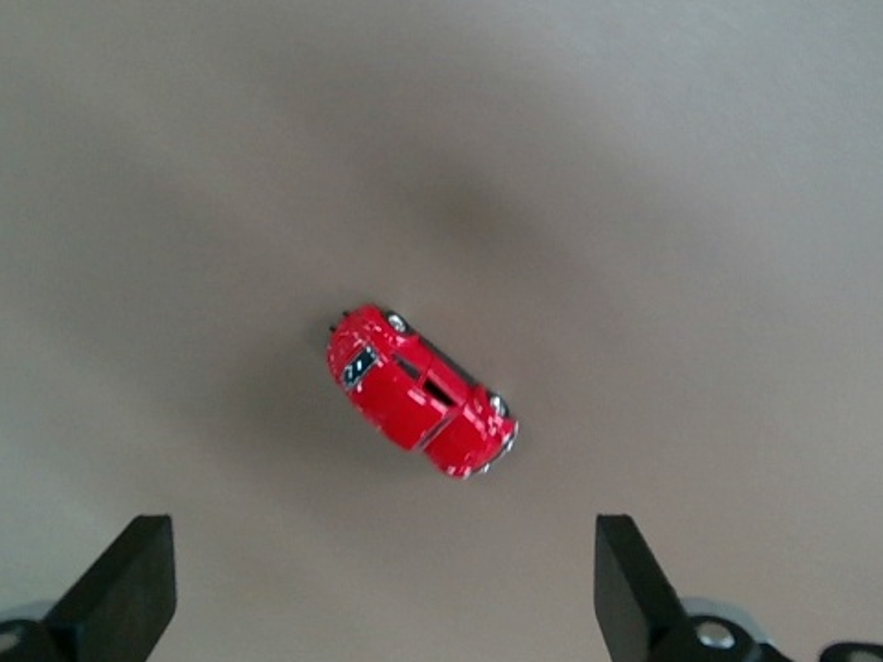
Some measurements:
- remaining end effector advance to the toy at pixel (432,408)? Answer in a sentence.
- The forward distance from the fingertips along the gripper's axis to the toy at pixel (432,408) is 7.0 in.
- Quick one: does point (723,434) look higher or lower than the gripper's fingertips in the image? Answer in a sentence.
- Point (723,434) is higher in the image.
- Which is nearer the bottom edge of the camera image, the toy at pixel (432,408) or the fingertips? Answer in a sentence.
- The fingertips are nearer the bottom of the camera image than the toy at pixel (432,408).
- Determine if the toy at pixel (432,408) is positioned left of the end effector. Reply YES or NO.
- NO
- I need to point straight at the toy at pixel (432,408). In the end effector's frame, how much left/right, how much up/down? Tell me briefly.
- It's 0.4 in right and 1.0 in down.
